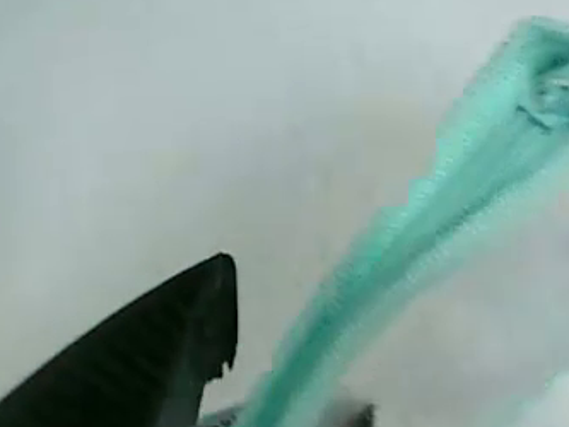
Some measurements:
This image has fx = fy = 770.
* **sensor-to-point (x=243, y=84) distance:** 44.8 centimeters
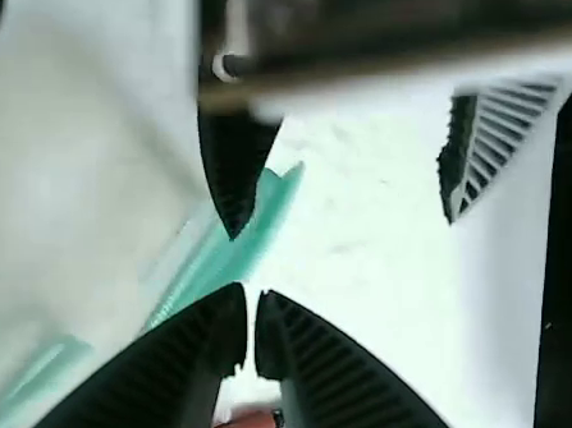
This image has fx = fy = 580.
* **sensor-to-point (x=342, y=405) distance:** 9.4 centimeters
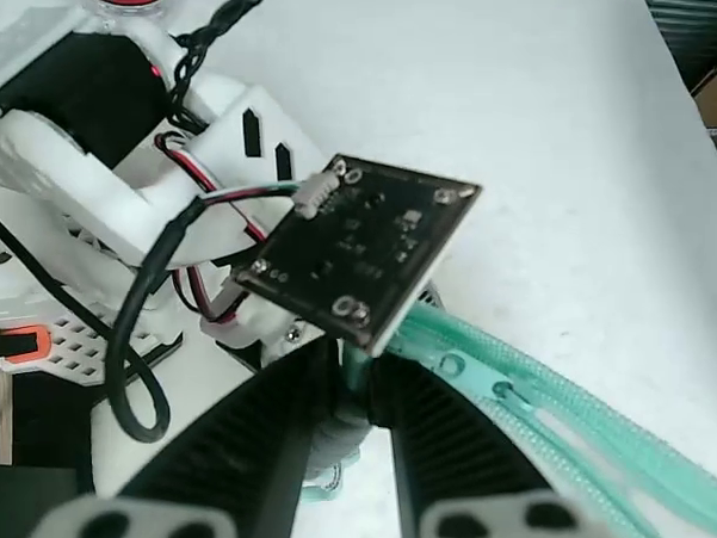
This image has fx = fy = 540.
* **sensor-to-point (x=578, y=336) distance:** 40.0 centimeters
